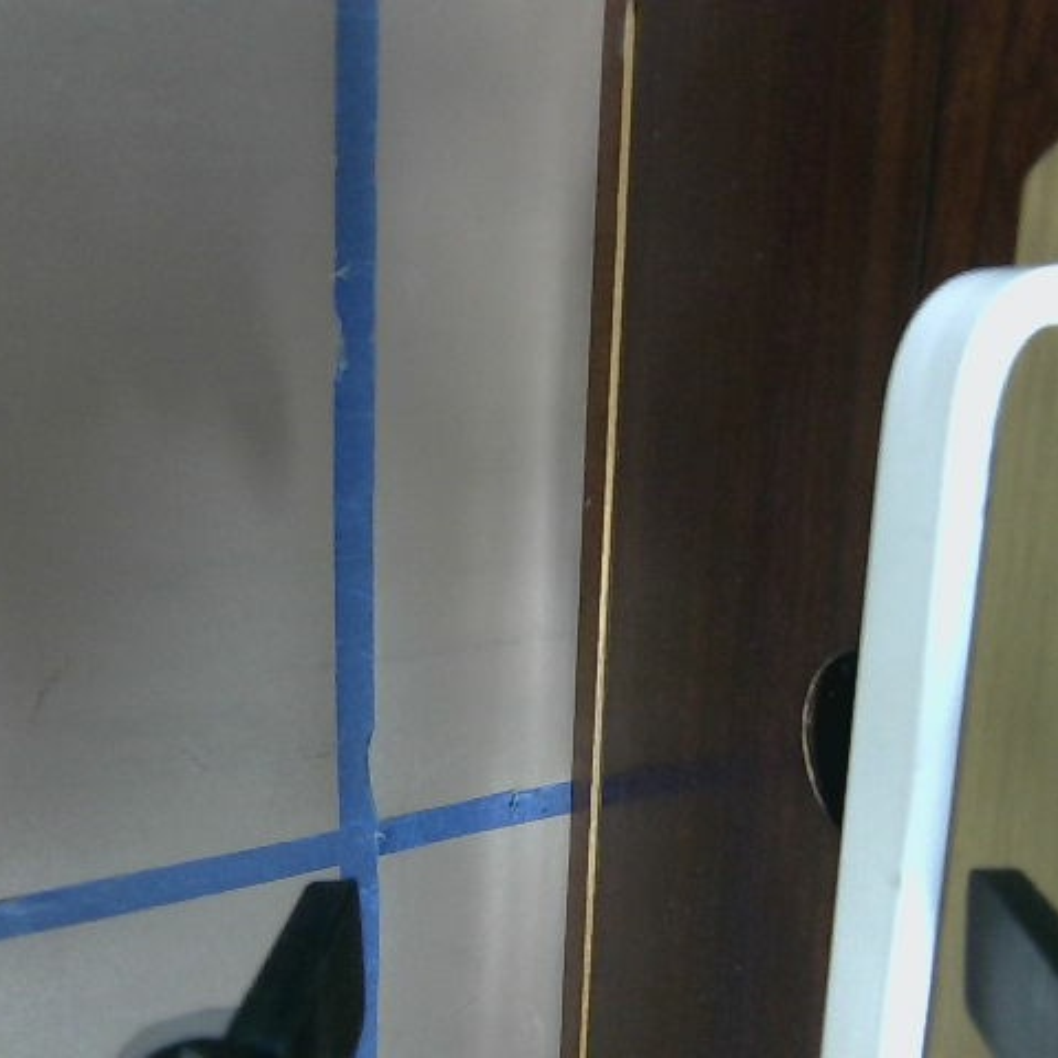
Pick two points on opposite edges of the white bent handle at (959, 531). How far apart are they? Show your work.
True size ≈ 10.0 cm
Edges: (831, 960), (1039, 267)
Size in the image = √((1039 - 831)² + (960 - 267)²) = 724 px
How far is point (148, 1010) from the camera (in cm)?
25.2
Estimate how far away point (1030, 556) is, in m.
0.148
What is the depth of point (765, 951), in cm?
22.6
